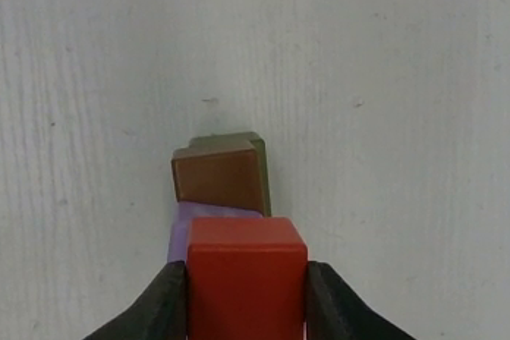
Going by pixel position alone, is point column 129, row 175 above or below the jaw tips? above
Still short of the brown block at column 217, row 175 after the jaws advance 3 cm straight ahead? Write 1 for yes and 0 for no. 1
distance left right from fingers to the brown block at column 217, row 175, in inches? left 0.5 in
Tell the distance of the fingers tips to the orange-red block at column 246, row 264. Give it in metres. 0.010 m
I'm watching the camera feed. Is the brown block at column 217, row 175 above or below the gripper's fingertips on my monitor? above
